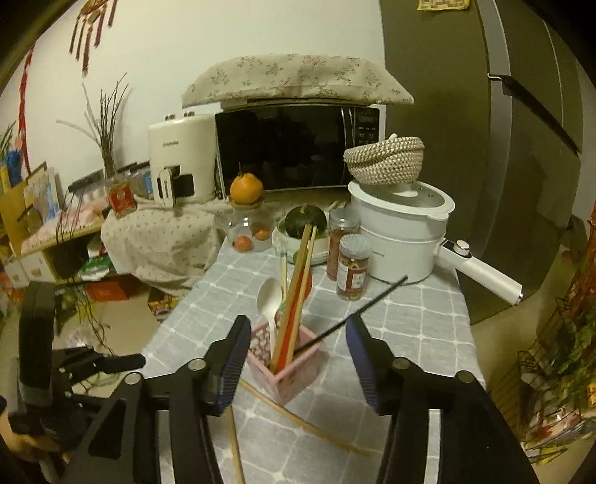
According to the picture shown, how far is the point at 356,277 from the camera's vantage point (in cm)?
39.5

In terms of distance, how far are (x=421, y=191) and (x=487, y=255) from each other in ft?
0.849

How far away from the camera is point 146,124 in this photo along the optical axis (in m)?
0.655

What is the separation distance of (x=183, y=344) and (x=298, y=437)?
0.820ft

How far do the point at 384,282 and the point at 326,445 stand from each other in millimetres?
341

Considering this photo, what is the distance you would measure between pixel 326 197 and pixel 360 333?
61.3 centimetres

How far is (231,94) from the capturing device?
1.344ft

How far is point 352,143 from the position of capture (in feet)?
1.786

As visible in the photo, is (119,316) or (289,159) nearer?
(289,159)

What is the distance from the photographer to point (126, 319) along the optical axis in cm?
76.1

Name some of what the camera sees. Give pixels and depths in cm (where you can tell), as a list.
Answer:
- microwave (294, 145): 54.0 cm
- white electric pot (402, 238): 38.2 cm
- holder (283, 364)
- green squash (301, 223)

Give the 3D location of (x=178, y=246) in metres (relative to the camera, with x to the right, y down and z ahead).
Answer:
(-0.372, -0.047, 0.636)

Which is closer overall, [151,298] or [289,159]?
[289,159]

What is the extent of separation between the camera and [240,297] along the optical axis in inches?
17.51

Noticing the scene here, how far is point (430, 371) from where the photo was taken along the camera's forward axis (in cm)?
28.7

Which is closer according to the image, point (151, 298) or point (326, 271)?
point (326, 271)

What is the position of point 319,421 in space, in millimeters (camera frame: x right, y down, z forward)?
(27, 209, 248)

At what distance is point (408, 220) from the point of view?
1.168 feet
